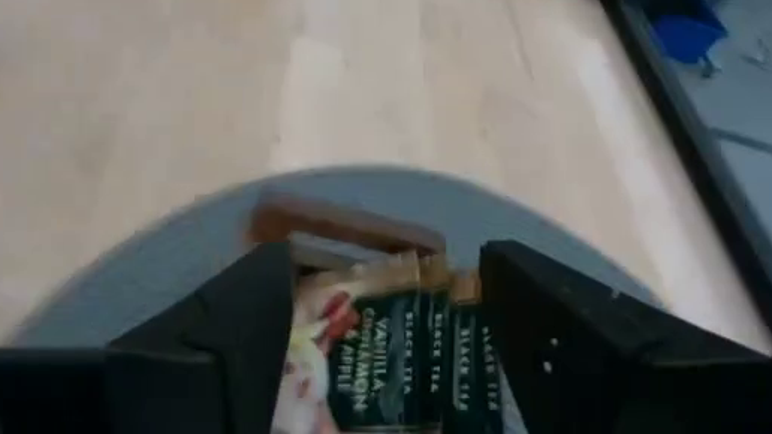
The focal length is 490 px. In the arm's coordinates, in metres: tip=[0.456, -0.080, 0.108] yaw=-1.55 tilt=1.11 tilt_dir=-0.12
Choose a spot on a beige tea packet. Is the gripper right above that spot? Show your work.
Beige tea packet: pixel (374, 343)
Where the gripper would land: (318, 352)
Offset right in the picture ≈ 0.015 m
Offset up in the picture ≈ 0.001 m
Picture right, in the arm's axes = (cos(yaw), sin(yaw)) = (cos(-1.55), sin(-1.55)) = (0.021, -1.000)
Picture up, in the arm's axes = (-sin(yaw), cos(yaw)) = (1.000, 0.021)
Move = offset right × picture right + offset up × picture up = 0.015 × (0.021, -1.000) + 0.001 × (1.000, 0.021) = (0.001, -0.015) m
New position = tip + move = (0.456, -0.080) + (0.001, -0.015) = (0.457, -0.095) m
Distance to move = √(0.001² + (-0.015)²) = 0.015 m
Lined up (within 0.02 m)? 0.015 < 0.02, so yes
